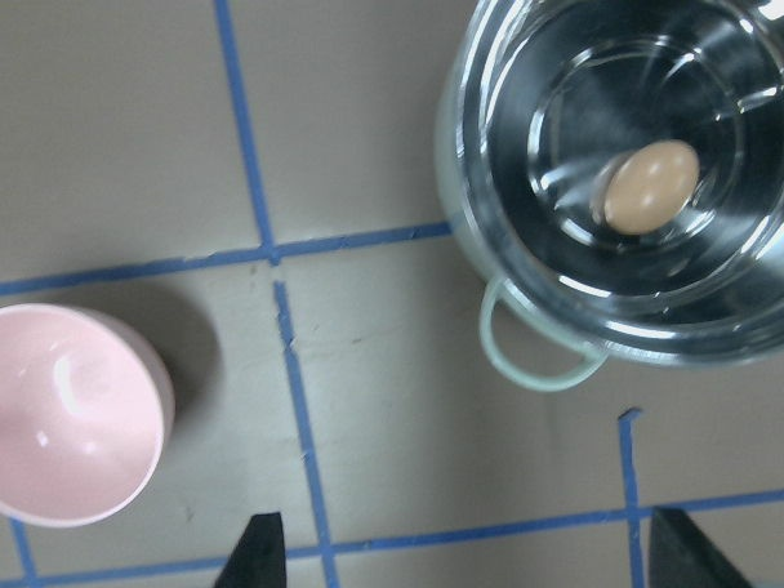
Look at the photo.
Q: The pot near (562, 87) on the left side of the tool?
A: No.
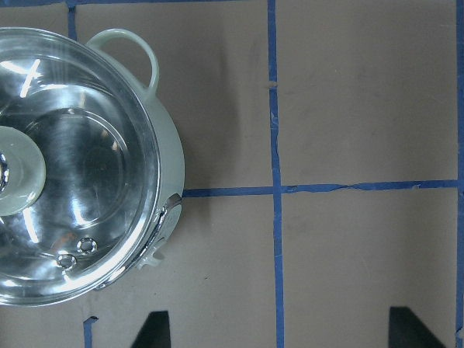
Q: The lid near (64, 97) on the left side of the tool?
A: Yes.
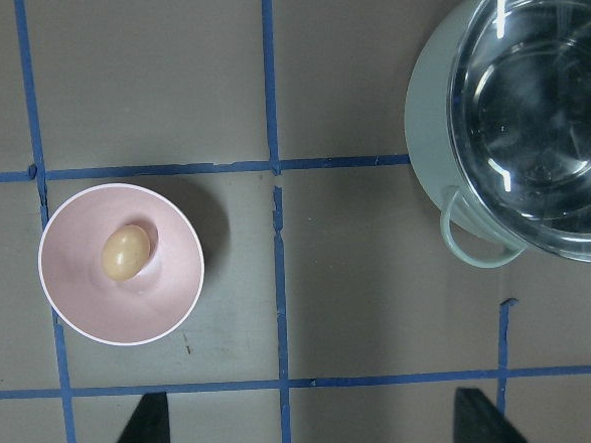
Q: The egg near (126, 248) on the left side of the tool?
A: Yes.
